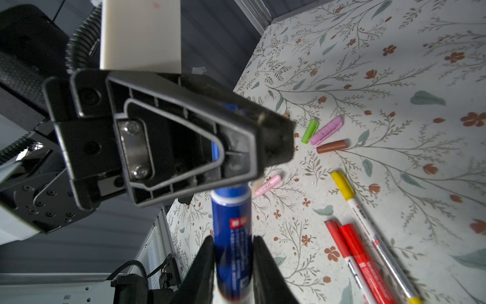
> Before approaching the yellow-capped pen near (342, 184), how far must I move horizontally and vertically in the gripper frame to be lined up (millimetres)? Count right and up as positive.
(+148, -57)
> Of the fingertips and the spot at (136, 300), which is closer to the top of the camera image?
the fingertips
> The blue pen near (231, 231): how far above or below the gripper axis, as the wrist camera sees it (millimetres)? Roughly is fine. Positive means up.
+26
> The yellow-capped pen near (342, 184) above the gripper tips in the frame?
yes
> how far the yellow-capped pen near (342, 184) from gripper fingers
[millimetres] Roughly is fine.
200
